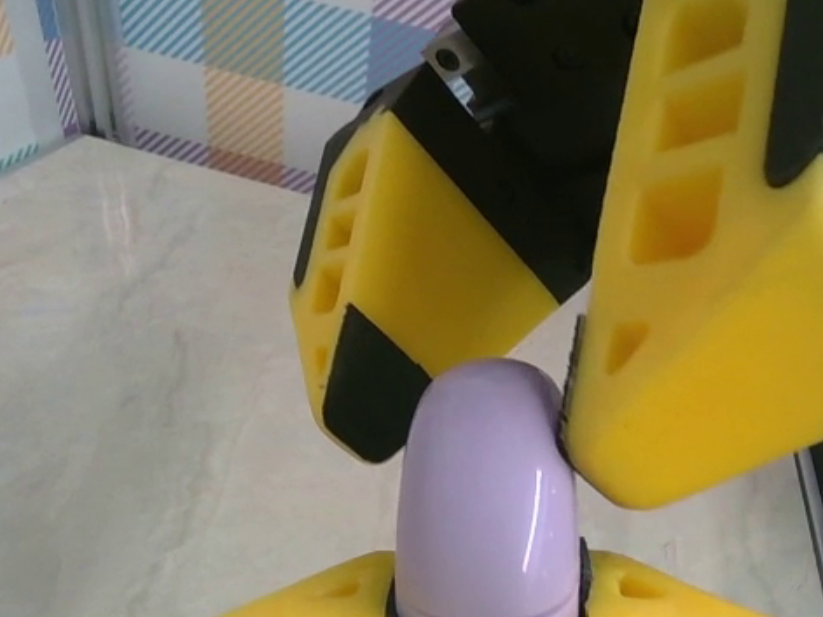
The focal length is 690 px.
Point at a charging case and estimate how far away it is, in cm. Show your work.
Position in the image: (486, 526)
Edges: (397, 555), (580, 555)
Span in the image = 580 - 397 = 183 px
Real span: about 1.9 cm
Depth = focal length * real span / span in the image = 690 * 1.9 / 183 = 7.2 cm
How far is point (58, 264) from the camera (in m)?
0.529
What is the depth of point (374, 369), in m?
0.119
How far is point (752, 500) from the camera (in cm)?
46.5
